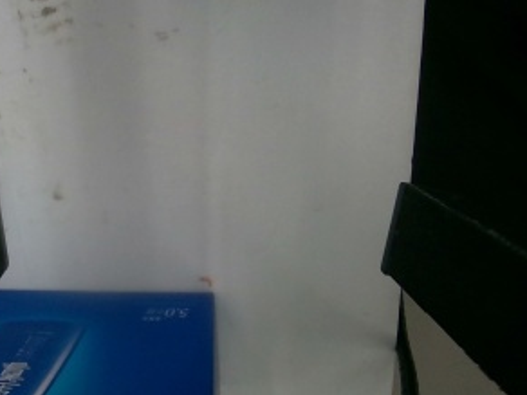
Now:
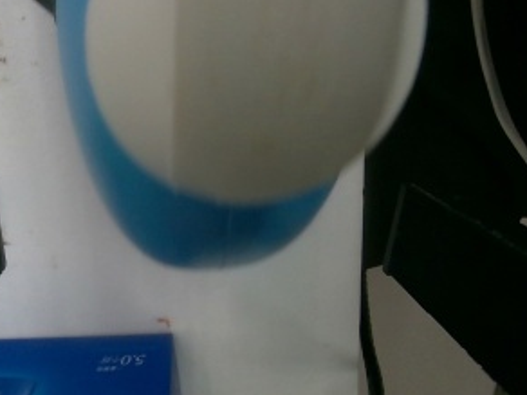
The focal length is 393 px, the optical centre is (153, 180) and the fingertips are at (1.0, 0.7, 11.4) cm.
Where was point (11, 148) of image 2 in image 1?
[71, 105]
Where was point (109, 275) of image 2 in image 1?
[155, 232]
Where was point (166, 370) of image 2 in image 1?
[208, 327]
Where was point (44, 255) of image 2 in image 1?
[95, 210]
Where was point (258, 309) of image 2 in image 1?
[299, 275]
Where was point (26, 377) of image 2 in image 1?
[76, 322]
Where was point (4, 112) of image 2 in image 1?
[67, 71]
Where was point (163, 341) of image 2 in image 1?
[205, 299]
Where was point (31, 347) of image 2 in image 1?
[77, 297]
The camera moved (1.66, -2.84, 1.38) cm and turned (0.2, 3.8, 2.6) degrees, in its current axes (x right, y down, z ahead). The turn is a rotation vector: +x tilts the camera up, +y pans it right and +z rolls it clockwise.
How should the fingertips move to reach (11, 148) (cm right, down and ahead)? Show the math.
Same point in image 1: (71, 105)
Lens distortion: small
Corrected for the turn = (71, 105) rotated by (-0.2, -3.8, -2.6) degrees = (40, 110)
Parallax in y = 110 - 148 = -38 px
Pixels from centre = 110 - 180 = -70 px
Depth = (focal length * move down - pixels from centre * move ahead) / parallax = (393 * (-2.84) - (-70) * 1.38) / (-38) = (-1116.12 - (-96.6)) / (-38) = -1019.52 / (-38) = 26.8 cm
Right of the camera = (x - centre x) * depth / focal length = (11 - 153) * 26.8 / 393 = -9.7 cm
Down from the camera = (y - centre y) * depth / focal length = (148 - 180) * 26.8 / 393 = -2.2 cm
From the fingertips = (right, down, depth) - fingertips = (-9.7, -2.2, 26.8) - (1.0, 0.7, 11.4) = (-10.7, -2.9, 15.4) cm
Between the fingers? no
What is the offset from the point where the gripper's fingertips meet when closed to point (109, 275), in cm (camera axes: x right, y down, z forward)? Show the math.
Same point in image 1: (155, 232)
Lens distortion: small
Corrected for the turn = (155, 232) rotated by (-0.2, -3.8, -2.6) degrees = (131, 234)
Parallax in y = 234 - 275 = -41 px
Pixels from centre = 234 - 180 = 54 px
Depth = (focal length * move down - pixels from centre * move ahead) / parallax = (393 * (-2.84) - 54 * 1.38) / (-41) = (-1116.12 - 74.52) / (-41) = -1190.64 / (-41) = 29.0 cm
Right of the camera = (x - centre x) * depth / focal length = (109 - 153) * 29.0 / 393 = -3.2 cm
Down from the camera = (y - centre y) * depth / focal length = (275 - 180) * 29.0 / 393 = 7.0 cm
From the fingertips = (right, down, depth) - fingertips = (-3.2, 7.0, 29.0) - (1.0, 0.7, 11.4) = (-4.2, 6.3, 17.6) cm
Between the fingers? no
